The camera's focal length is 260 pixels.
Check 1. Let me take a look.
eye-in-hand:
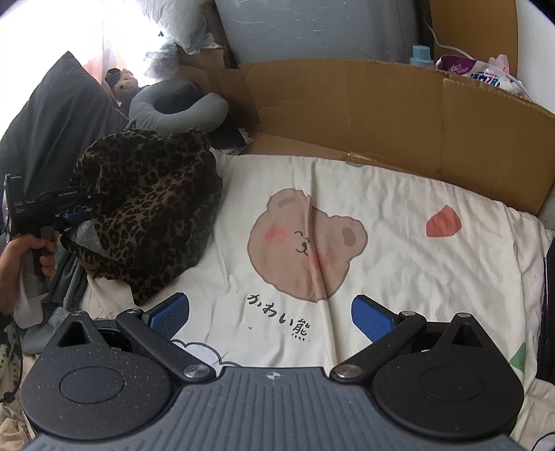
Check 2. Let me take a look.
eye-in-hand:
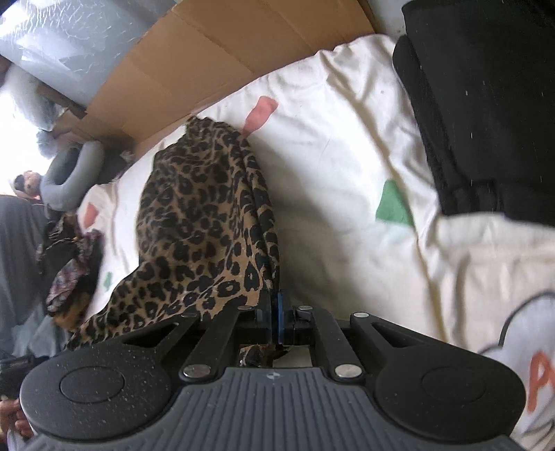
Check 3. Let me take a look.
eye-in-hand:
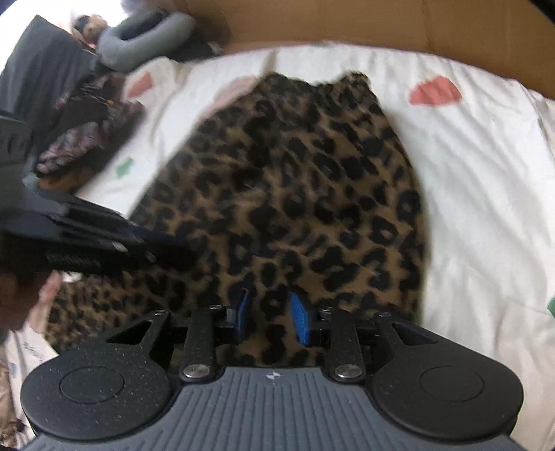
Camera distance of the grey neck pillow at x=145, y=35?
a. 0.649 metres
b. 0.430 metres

b.

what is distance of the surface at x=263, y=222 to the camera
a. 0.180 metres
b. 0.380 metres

a.

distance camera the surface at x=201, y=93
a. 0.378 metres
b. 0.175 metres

a.

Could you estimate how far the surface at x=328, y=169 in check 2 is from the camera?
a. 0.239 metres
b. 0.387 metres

a.

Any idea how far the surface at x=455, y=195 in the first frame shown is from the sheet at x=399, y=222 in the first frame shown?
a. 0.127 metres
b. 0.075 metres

a.

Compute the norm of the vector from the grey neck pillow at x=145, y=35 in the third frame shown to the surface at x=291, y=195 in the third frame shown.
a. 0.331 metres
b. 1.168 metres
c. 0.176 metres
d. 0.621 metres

d.

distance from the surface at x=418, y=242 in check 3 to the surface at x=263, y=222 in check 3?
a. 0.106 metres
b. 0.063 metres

a.

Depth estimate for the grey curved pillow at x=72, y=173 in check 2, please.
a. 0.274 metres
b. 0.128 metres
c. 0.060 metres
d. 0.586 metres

d.

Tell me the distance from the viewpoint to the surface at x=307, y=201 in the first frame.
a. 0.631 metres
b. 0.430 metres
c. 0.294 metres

b.

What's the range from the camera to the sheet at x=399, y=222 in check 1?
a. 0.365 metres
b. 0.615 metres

a.

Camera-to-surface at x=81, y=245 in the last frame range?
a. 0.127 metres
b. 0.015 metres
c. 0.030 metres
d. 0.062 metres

a.

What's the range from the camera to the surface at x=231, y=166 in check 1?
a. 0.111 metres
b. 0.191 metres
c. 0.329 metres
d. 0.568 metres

d.

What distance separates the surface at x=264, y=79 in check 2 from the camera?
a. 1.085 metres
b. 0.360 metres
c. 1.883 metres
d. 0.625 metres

b.

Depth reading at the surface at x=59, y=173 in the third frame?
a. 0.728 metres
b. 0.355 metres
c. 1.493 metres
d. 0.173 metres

b.

